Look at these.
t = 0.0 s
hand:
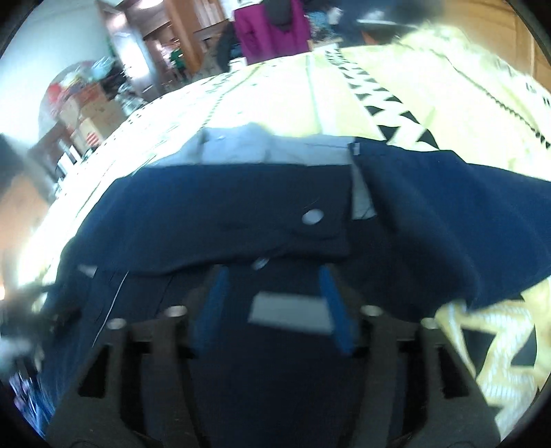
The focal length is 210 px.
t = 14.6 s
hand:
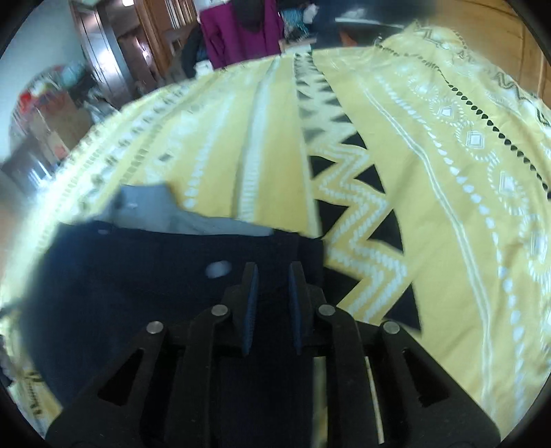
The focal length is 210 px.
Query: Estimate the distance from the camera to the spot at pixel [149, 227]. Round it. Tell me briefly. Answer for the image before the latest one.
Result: It's 24 cm away.
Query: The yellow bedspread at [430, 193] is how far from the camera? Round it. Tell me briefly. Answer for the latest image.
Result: Looks like 19 cm.
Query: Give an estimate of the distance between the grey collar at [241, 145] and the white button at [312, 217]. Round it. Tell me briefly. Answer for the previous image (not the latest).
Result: Close to 20 cm.
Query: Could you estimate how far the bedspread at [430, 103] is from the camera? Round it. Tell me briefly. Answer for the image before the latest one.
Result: It's roughly 28 cm from the lens.
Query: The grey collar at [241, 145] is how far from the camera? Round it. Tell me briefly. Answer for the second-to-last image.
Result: About 32 cm.
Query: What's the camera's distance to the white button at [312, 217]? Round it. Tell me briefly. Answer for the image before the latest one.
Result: About 18 cm from the camera.
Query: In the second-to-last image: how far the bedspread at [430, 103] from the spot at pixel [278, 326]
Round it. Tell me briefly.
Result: Close to 45 cm.
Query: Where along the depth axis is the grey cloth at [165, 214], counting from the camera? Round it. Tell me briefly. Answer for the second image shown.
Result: I'd estimate 25 cm.
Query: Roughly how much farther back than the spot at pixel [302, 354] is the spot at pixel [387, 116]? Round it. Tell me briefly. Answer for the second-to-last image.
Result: Roughly 16 cm farther from the camera.
